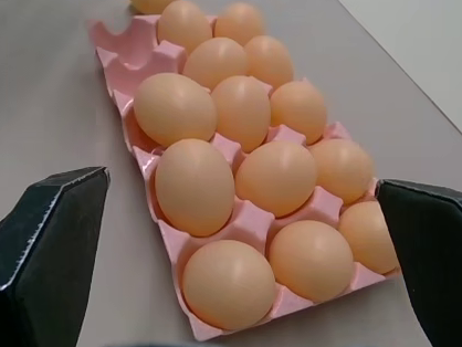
<question>Wider than 2 cm? I mean the egg located at (228, 287).</question>
<answer>yes</answer>
<question>What's the range from the camera to the egg located at (228, 287)? Give it in cm.</question>
<answer>18.6</answer>
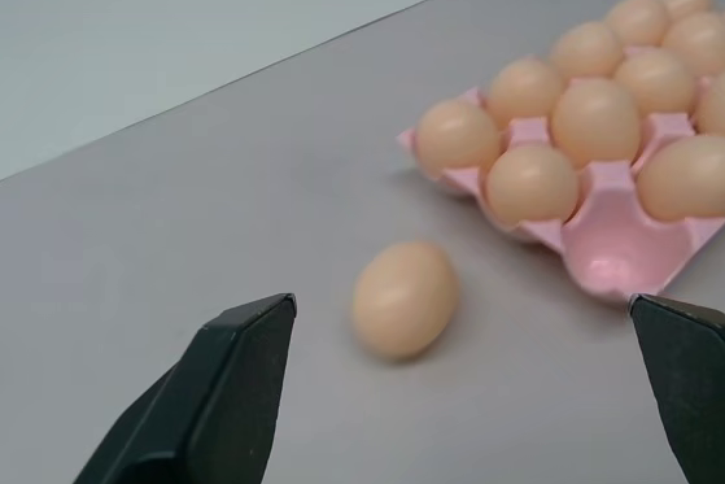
<question>What's the range from the camera to the egg located at (405, 301)? Give it in cm.</question>
<answer>17.7</answer>
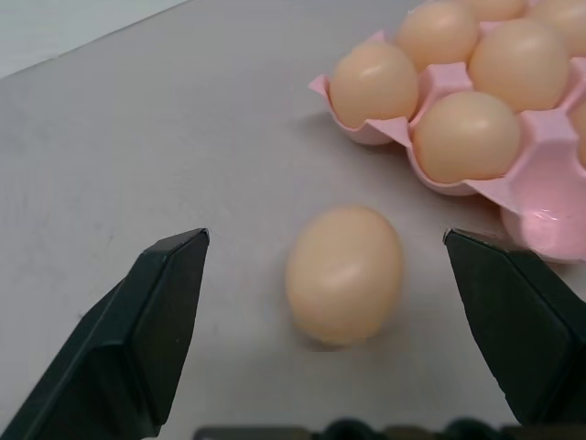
<question>What's the range from the camera to the egg located at (344, 265)? Give it in cm.</question>
<answer>10.1</answer>
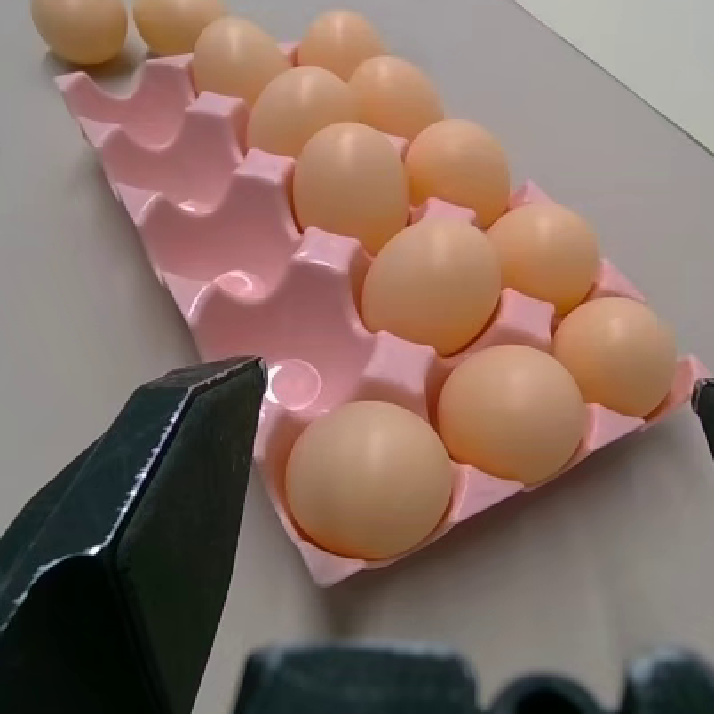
<question>What's the range from the camera to the egg located at (343, 501)? Give it in cm.</question>
<answer>16.1</answer>
